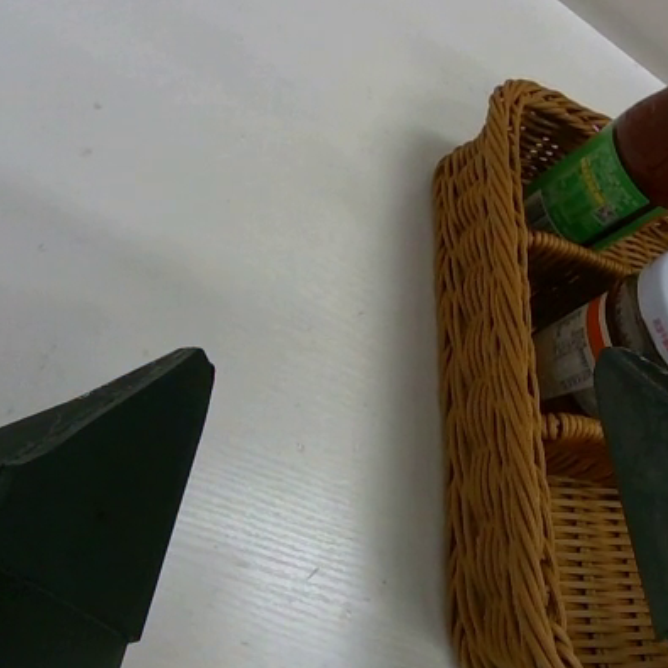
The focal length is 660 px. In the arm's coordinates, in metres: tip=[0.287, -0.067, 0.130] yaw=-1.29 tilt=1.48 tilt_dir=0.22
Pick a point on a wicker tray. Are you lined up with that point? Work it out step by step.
Wicker tray: at (547, 601)
Spot straight below the gripper: (223, 490)
Error right in the image ≈ 0.093 m
Error up in the image ≈ -0.036 m
Image right, in the arm's axes = (cos(yaw), sin(yaw)) = (cos(-1.29), sin(-1.29)) = (0.277, -0.961)
Image up, in the arm's axes = (-sin(yaw), cos(yaw)) = (0.961, 0.277)
Move = error right × image right + error up × image up = 0.093 × (0.277, -0.961) + (-0.036) × (0.961, 0.277) = (-0.009, -0.099) m
New position = tip + move = (0.287, -0.067) + (-0.009, -0.099) = (0.278, -0.166) m
Distance to move = √((-0.009)² + (-0.099)²) = 0.099 m
Lined up (within 0.02 m)? 0.099 ≥ 0.02, so no
